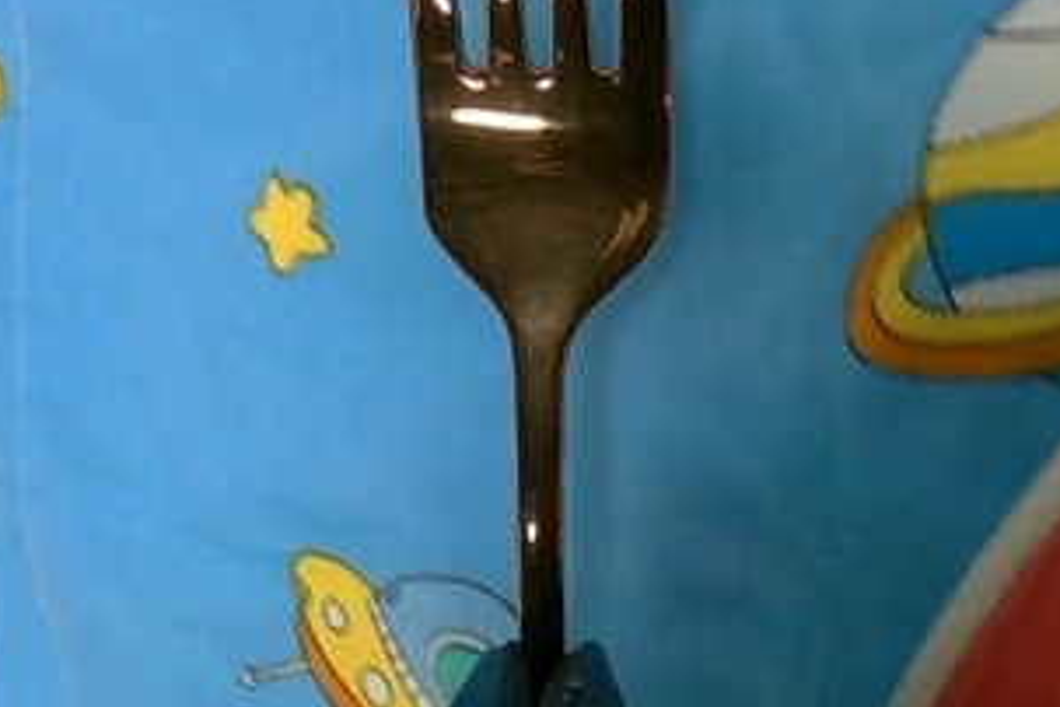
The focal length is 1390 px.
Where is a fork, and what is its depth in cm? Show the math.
Position in the image: (540, 152)
Edges: (425, 171), (669, 147)
Span in pixels = √((669 - 425)² + (171 - 147)²) = 245 px
True span ≈ 2.3 cm
Distance = focal length · true span / span in pixels = 1390 · 2.3 / 245 = 13.0 cm
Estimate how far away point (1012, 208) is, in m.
0.12
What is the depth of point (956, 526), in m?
0.13
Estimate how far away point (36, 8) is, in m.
0.19
